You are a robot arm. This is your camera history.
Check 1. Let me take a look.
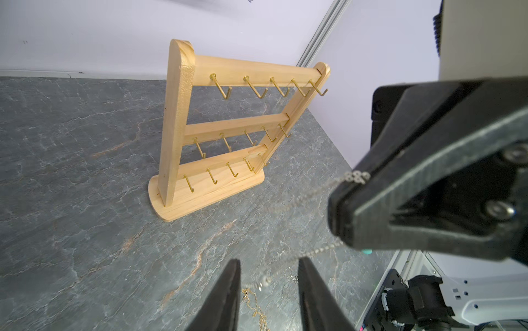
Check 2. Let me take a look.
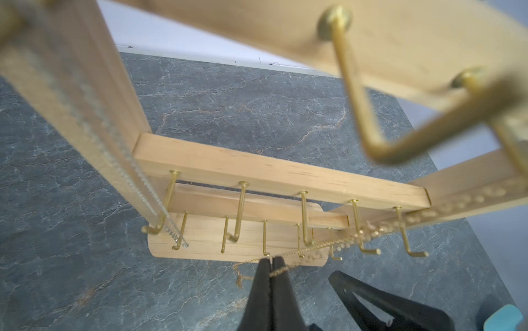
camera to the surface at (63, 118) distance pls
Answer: I'd say 2.3 in.
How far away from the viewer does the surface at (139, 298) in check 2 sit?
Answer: The surface at (139, 298) in check 2 sits about 8.2 in away.
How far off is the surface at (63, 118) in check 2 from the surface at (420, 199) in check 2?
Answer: My estimate is 7.9 in.
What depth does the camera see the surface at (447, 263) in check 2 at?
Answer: I'd estimate 14.0 in.
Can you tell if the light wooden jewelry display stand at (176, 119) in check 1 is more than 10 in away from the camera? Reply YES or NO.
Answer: NO.
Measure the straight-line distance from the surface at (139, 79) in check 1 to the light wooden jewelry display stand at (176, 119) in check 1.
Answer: It comes to 15.6 in.
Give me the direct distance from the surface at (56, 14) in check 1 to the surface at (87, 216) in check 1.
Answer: 14.3 in
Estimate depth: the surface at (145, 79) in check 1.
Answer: The camera is 18.9 in from the surface at (145, 79) in check 1.
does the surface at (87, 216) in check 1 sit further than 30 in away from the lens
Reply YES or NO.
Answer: NO.
